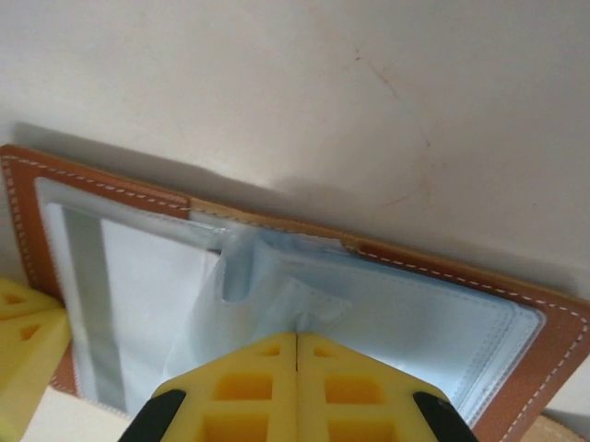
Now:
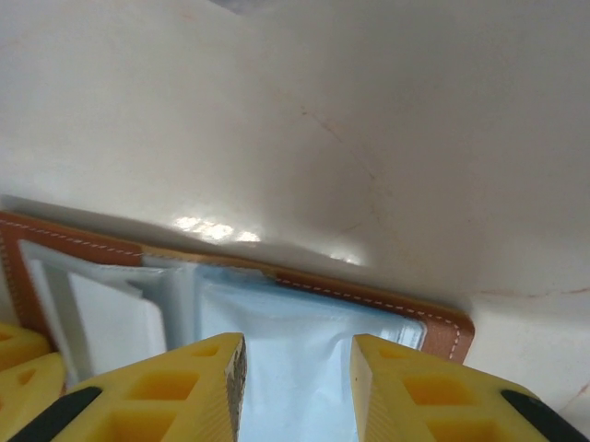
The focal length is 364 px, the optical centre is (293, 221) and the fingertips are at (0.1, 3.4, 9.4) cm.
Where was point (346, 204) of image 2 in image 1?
[394, 173]
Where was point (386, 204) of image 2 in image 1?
[439, 178]
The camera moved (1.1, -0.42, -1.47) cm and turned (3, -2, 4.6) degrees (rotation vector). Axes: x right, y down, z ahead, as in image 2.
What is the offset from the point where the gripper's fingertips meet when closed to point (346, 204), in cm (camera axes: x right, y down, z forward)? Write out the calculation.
In image 1: (394, 173)
Lens distortion: small
With the camera's turn undone = (394, 173) rotated by (-3, 2, -4.6) degrees = (404, 183)
Parallax in x = 404 - 346 = 58 px
Pixels from centre = 404 - 293 = 111 px
Depth = (focal length × move right - pixels from centre × move ahead) / parallax = (364 × 1.1 - 111 × (-1.47)) / 58 = (400.4 - (-163.17)) / 58 = 563.57 / 58 = 9.7 cm
Right of the camera = (x - centre x) × depth / focal length = (346 - 293) × 9.7 / 364 = 1.4 cm
Down from the camera = (y - centre y) × depth / focal length = (204 - 221) × 9.7 / 364 = -0.5 cm
Offset = (right, down, depth) - fingertips = (1.4, -0.5, 9.7) - (0.1, 3.4, 9.4) = (1.3, -3.9, 0.3) cm
Is that point where the fingertips would close? no
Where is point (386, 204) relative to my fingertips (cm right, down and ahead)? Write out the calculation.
In image 1: (439, 178)
Lens distortion: small
With the camera's turn undone = (439, 178) rotated by (-3, 2, -4.6) degrees = (450, 185)
Parallax in x = 450 - 386 = 64 px
Pixels from centre = 450 - 293 = 157 px
Depth = (focal length × move right - pixels from centre × move ahead) / parallax = (364 × 1.1 - 157 × (-1.47)) / 64 = (400.4 - (-230.79)) / 64 = 631.19 / 64 = 9.9 cm
Right of the camera = (x - centre x) × depth / focal length = (386 - 293) × 9.9 / 364 = 2.5 cm
Down from the camera = (y - centre y) × depth / focal length = (204 - 221) × 9.9 / 364 = -0.5 cm
Offset = (right, down, depth) - fingertips = (2.5, -0.5, 9.9) - (0.1, 3.4, 9.4) = (2.4, -3.9, 0.5) cm
Is that point where the fingertips would close? no
